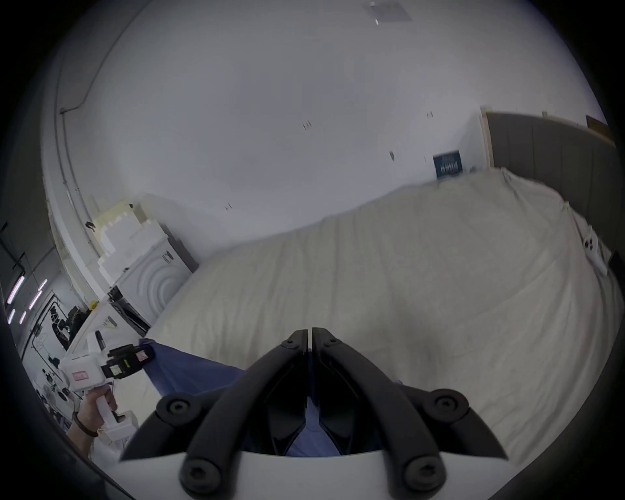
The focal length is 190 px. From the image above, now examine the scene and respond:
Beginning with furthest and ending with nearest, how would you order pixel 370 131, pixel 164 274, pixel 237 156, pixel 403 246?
pixel 164 274
pixel 237 156
pixel 370 131
pixel 403 246

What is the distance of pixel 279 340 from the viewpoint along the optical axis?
421 mm

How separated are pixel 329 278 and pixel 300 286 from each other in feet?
0.317

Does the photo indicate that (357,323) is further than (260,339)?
No

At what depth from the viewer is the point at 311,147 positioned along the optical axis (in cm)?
83.0

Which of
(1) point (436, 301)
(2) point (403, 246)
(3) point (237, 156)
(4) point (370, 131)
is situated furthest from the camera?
(3) point (237, 156)

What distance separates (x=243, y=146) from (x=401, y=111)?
833mm

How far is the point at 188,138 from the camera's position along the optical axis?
82.6 centimetres

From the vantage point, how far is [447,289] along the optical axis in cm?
32.9

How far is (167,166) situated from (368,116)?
4.221ft

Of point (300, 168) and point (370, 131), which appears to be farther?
point (300, 168)

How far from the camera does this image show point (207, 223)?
1.164 metres

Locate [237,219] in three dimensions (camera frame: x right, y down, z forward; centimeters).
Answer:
(-48.3, -19.5, 111.3)

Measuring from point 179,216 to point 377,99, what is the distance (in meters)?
1.485

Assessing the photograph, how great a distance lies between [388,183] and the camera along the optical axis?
34.44 inches

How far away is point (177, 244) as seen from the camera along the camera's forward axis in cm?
128.5

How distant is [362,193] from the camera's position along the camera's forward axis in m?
0.925

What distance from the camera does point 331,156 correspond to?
84.3 cm

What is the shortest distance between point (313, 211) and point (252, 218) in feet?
1.267

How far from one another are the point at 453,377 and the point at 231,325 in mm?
597

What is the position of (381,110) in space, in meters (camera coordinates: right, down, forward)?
(0.326, -0.666, 0.677)

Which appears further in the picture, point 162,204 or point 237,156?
point 162,204

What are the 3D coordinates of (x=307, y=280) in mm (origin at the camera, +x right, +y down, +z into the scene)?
(-15, 93, 575)
